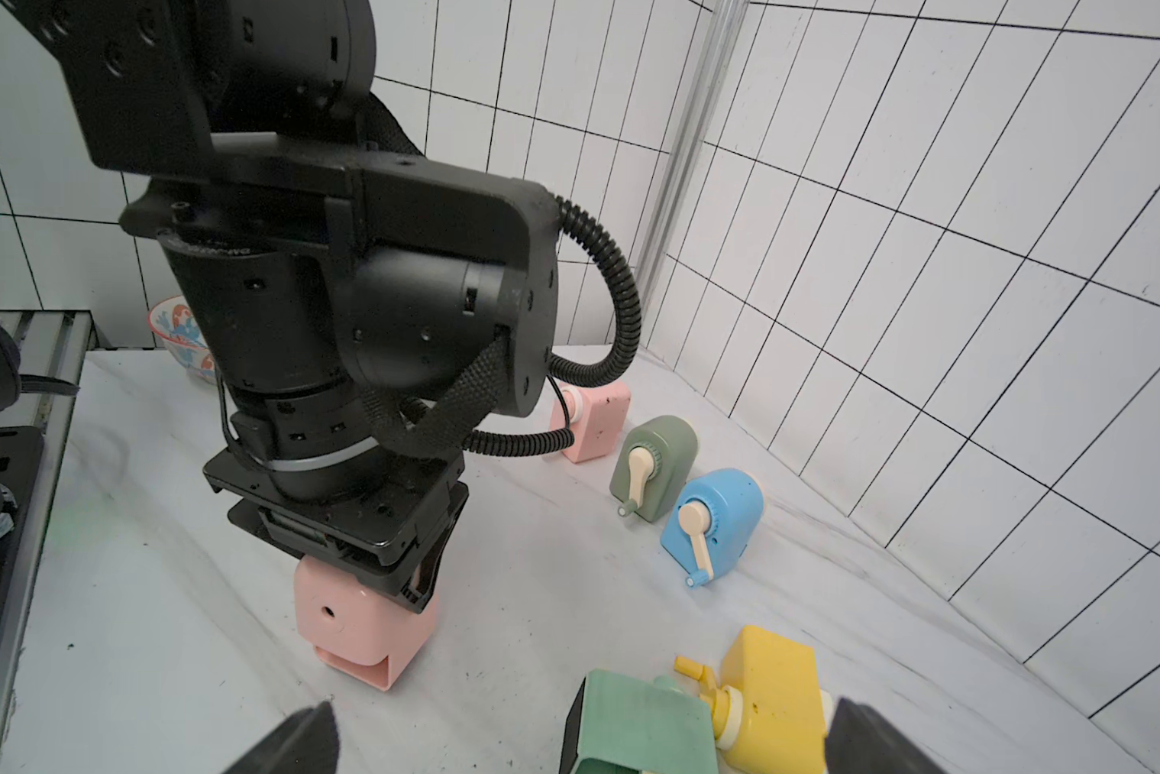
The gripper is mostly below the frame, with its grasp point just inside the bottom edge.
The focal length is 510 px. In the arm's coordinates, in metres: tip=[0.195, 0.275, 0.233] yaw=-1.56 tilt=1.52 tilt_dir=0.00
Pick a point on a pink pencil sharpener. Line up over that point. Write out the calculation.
Pink pencil sharpener: at (359, 629)
Going straight down, the gripper lands: below the picture
Gap right in the picture ≈ -0.080 m
Gap up in the picture ≈ 0.123 m
Picture right, in the arm's axes = (cos(yaw), sin(yaw)) = (cos(-1.56), sin(-1.56)) = (0.011, -1.000)
Picture up, in the arm's axes = (-sin(yaw), cos(yaw)) = (1.000, 0.011)
Move = gap right × picture right + gap up × picture up = -0.080 × (0.011, -1.000) + 0.123 × (1.000, 0.011) = (0.122, 0.081) m
Target = tip + move = (0.195, 0.275) + (0.122, 0.081) = (0.317, 0.356) m
Length of the move = √(0.122² + 0.081²) = 0.146 m
Lined up already (within 0.02 m)? 0.146 ≥ 0.02, so no
